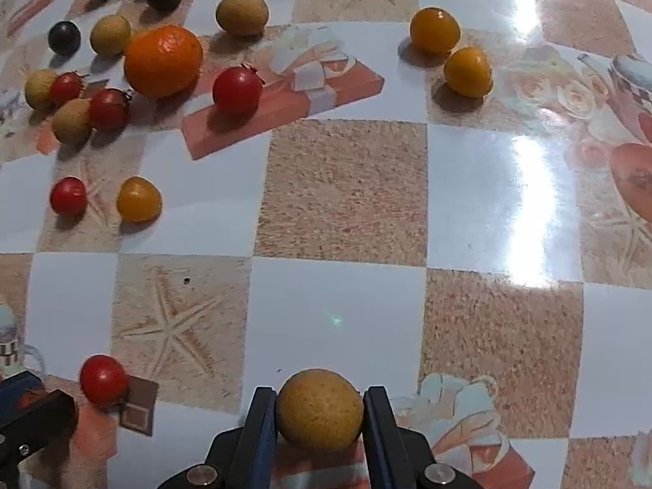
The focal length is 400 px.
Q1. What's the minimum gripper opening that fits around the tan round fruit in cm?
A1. 2.4

